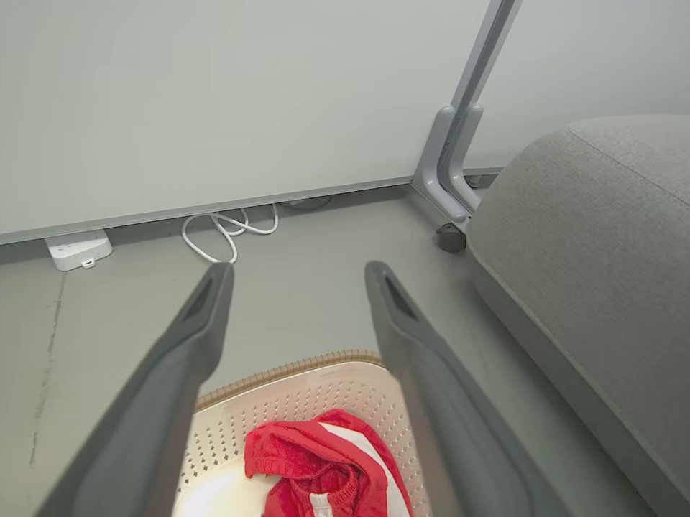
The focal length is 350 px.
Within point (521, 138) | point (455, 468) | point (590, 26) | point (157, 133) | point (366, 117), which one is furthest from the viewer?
point (521, 138)

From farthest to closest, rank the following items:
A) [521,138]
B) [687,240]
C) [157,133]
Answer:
[521,138] → [157,133] → [687,240]

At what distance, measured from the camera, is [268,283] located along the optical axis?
2.044ft

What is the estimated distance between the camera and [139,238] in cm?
63.6

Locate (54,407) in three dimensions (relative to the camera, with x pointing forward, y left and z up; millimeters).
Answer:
(415, 372, -193)

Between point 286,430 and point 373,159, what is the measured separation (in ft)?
1.747

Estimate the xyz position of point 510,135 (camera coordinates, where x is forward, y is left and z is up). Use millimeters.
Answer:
(859, -392, 293)

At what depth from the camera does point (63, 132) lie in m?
0.433

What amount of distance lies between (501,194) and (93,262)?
26.65 inches

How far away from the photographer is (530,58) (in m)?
0.712

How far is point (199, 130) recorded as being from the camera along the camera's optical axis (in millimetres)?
518

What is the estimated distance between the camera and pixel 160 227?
0.668 metres

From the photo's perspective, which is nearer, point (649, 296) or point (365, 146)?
point (649, 296)

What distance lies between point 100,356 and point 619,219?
2.217ft

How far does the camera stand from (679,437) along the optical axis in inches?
14.62

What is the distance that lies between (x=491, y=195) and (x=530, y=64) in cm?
36.8

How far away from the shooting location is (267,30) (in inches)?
18.27

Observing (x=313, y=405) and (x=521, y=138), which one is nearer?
(x=313, y=405)

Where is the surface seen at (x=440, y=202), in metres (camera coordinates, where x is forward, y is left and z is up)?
(0.778, -0.206, 0.121)

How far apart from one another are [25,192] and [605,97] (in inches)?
48.21

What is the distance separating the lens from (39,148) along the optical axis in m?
0.433

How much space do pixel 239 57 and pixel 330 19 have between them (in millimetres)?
143

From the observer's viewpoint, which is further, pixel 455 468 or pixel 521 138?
pixel 521 138
